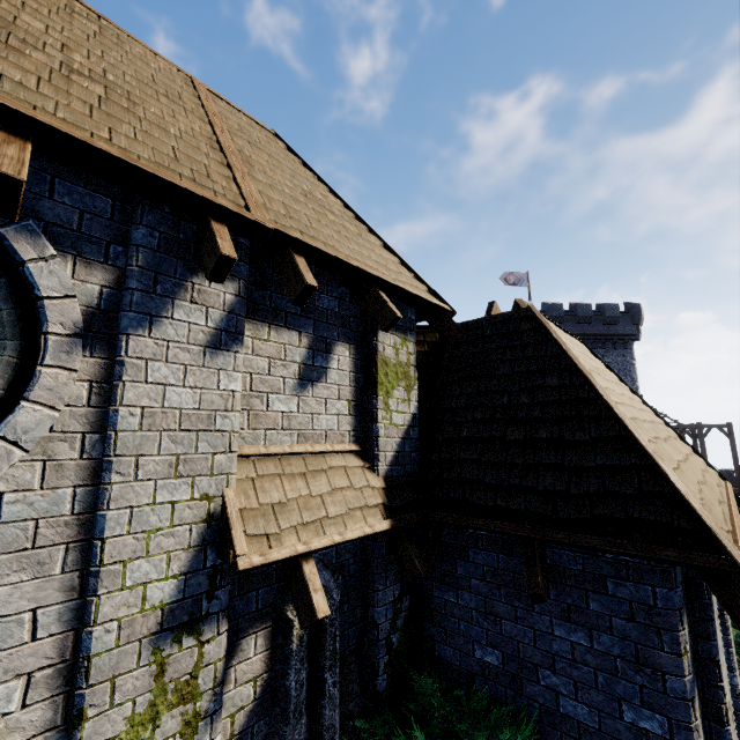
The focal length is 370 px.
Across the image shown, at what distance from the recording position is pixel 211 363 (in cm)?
333

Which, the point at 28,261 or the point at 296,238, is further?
the point at 296,238

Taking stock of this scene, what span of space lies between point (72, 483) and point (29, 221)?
1.86m

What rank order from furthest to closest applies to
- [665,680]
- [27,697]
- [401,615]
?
[401,615] → [665,680] → [27,697]

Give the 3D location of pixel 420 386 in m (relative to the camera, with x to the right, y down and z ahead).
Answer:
(0.88, 0.29, 6.44)

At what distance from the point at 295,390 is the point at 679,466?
15.3 feet

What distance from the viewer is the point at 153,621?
2.76 metres

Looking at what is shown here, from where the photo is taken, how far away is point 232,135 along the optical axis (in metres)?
4.81

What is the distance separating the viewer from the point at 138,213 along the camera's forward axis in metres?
3.05

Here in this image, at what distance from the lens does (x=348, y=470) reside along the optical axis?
4.51 meters

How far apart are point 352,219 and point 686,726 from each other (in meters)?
6.92

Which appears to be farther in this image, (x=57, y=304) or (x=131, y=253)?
(x=131, y=253)

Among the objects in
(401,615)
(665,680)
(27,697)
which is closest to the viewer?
(27,697)

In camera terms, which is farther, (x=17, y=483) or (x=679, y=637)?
(x=679, y=637)

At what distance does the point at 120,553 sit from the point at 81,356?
145 cm

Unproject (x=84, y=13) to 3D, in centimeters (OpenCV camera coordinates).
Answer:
(-332, -415, 431)

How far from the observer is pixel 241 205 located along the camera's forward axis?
3574 mm

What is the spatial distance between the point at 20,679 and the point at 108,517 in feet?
3.23

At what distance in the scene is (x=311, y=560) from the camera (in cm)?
350

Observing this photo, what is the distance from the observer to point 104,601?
2564 millimetres

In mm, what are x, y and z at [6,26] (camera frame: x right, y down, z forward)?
(-2885, -2729, 2936)

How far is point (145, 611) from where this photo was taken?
2.73 metres

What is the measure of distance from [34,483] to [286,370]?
2.26 metres
